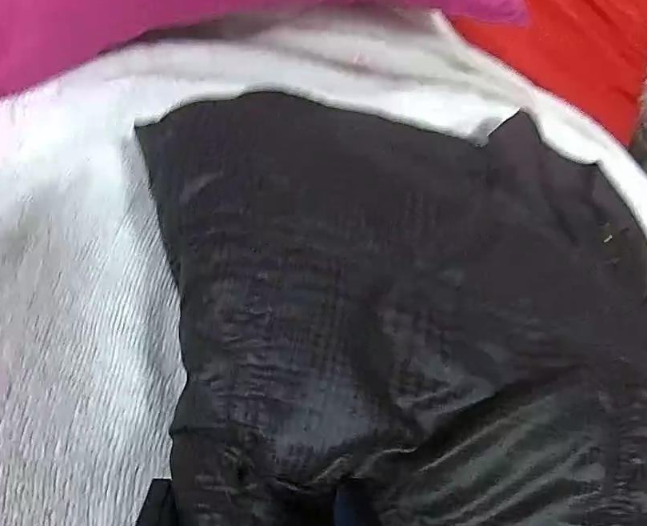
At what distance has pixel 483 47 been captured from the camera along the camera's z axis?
520mm

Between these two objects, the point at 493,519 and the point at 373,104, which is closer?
the point at 493,519

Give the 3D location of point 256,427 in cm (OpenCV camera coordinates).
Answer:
(-1.4, 3.4, 9.7)

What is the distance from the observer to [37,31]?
0.179m

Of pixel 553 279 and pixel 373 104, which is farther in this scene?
pixel 373 104

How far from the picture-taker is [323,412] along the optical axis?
101 millimetres

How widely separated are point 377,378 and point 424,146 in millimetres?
160

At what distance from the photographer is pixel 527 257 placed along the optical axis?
0.542ft

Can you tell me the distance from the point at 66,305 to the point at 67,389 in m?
0.029

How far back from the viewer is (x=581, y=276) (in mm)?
175

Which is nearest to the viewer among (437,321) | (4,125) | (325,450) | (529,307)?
(325,450)

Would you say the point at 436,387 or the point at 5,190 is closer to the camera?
the point at 436,387

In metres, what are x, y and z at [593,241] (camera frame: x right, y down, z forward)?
(0.163, -0.021, 0.267)

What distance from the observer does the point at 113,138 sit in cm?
18.8

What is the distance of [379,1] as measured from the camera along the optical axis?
27.3 centimetres

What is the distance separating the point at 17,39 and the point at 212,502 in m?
0.209

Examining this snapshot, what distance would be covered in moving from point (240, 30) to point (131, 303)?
0.723ft

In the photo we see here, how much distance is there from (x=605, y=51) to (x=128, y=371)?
716 millimetres

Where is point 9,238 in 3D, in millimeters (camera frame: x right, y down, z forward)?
(-104, -13, 142)

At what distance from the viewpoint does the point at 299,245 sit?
127 mm

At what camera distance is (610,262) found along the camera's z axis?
0.265 meters

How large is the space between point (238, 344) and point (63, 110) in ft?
0.494

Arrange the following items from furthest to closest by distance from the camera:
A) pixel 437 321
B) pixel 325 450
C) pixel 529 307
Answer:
pixel 529 307, pixel 437 321, pixel 325 450
